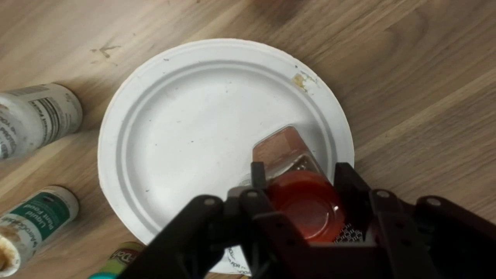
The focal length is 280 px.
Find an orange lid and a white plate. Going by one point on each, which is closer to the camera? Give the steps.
Orange lid: at (303, 197), depth ≈ 14.8 cm
White plate: at (221, 90), depth ≈ 23.6 cm
Compare the depths: 14.8 < 23.6
Answer: orange lid
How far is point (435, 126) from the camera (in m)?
0.247
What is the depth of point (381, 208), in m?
0.114
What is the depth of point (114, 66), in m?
0.237
